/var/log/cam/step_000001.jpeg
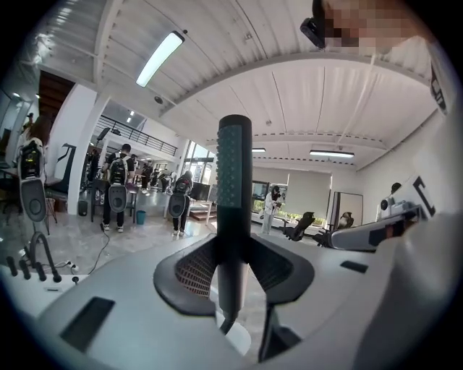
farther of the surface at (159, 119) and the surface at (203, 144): The surface at (203, 144)
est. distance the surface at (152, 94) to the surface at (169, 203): 8 feet
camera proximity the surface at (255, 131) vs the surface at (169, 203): The surface at (169, 203)
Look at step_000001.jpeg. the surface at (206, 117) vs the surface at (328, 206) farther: The surface at (328, 206)
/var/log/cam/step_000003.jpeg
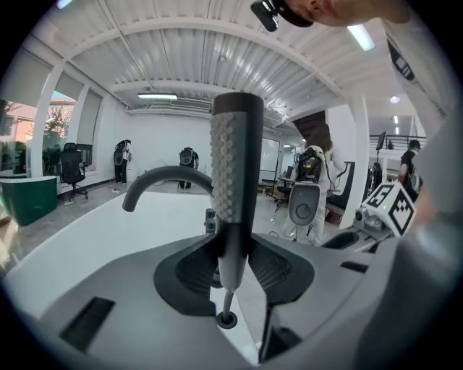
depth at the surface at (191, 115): 11 feet
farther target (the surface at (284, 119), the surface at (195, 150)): The surface at (195, 150)
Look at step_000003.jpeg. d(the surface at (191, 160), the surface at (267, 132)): 11 feet
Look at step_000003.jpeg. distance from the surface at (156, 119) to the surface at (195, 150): 6 feet
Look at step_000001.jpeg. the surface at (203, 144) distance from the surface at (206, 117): 5 feet
